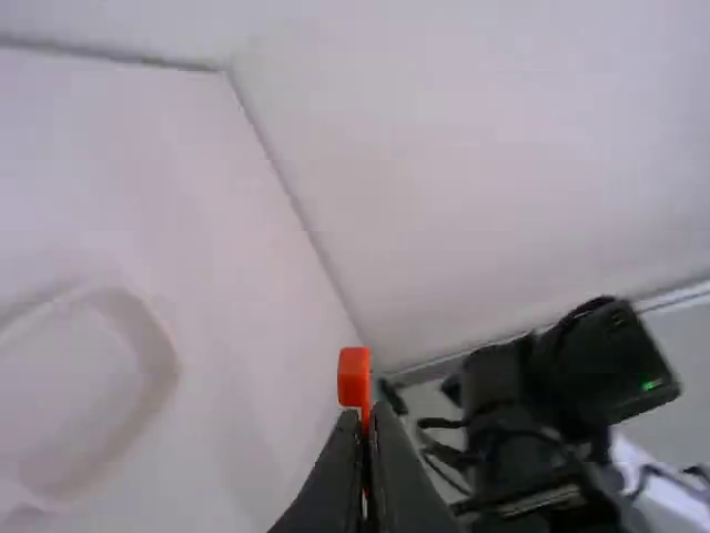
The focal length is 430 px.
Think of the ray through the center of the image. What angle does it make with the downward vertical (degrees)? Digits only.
71

